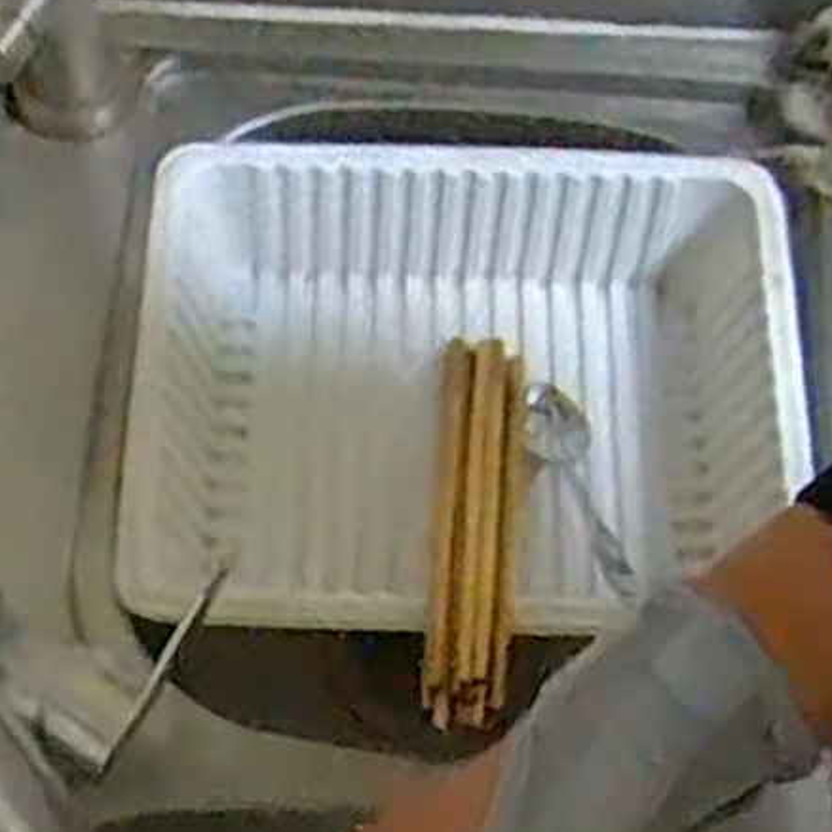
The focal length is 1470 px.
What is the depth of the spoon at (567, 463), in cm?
67.6
